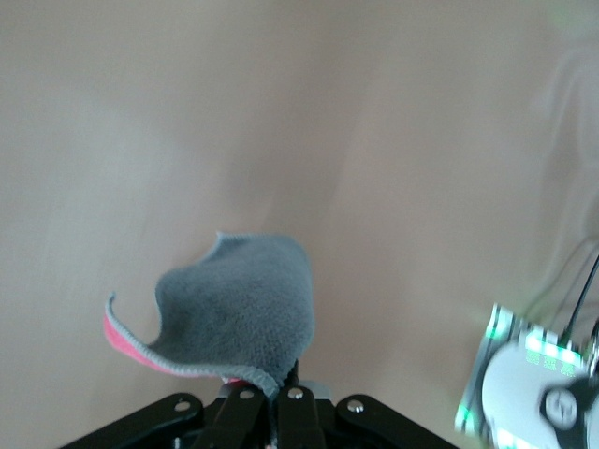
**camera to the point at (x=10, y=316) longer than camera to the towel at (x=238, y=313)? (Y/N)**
Y

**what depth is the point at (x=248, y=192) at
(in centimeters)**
About 43.8 cm

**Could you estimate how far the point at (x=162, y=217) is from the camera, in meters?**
About 0.403 m

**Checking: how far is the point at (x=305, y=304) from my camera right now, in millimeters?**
About 164 mm

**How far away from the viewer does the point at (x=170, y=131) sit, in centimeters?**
About 40.8 cm

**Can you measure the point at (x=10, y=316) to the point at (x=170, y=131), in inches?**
About 9.7 in

